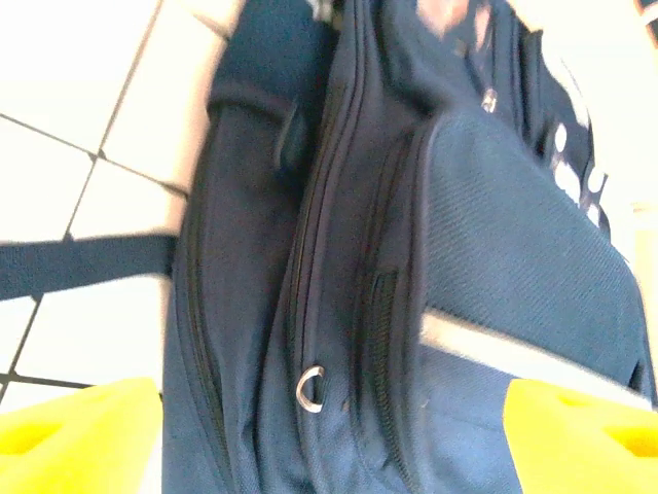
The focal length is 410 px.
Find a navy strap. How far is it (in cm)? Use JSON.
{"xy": [37, 268], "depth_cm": 16.9}
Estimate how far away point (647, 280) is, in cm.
71.6
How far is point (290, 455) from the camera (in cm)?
15.6
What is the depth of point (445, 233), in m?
0.146
